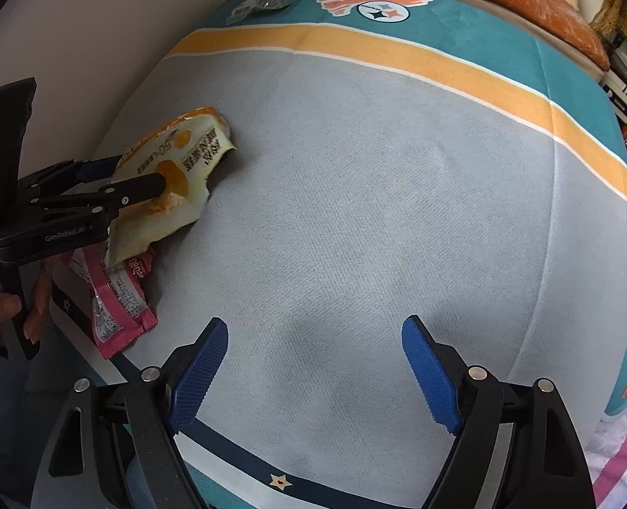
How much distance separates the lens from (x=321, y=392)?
14.0 cm

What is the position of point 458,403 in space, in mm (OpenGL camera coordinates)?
(44, -46, -63)

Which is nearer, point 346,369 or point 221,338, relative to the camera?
point 221,338

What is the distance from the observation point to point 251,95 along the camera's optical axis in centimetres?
19.0

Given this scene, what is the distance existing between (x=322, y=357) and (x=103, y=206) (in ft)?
0.514

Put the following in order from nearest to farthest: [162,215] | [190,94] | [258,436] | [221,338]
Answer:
[221,338], [258,436], [162,215], [190,94]

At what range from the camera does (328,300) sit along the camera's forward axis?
15.0cm

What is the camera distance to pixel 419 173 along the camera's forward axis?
15.4cm

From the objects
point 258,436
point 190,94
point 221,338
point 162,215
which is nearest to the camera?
point 221,338

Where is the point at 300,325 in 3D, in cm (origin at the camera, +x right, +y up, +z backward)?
(-0.8, -4.1, -15.0)

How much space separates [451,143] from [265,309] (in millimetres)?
166

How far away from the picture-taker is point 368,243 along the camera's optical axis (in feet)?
0.499

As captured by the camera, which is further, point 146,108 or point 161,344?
point 146,108

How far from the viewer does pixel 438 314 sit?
0.137 meters

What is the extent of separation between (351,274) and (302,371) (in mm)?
64

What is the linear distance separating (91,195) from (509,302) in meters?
0.262

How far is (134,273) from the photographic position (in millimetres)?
159

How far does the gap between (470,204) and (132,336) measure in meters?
0.257

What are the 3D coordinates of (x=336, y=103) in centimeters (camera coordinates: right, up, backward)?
(1.7, 11.2, -17.4)

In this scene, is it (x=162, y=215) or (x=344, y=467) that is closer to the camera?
(x=344, y=467)

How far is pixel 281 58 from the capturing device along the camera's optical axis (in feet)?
0.635

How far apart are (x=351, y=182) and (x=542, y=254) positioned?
14.2 centimetres

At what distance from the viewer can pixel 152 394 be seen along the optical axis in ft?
0.200
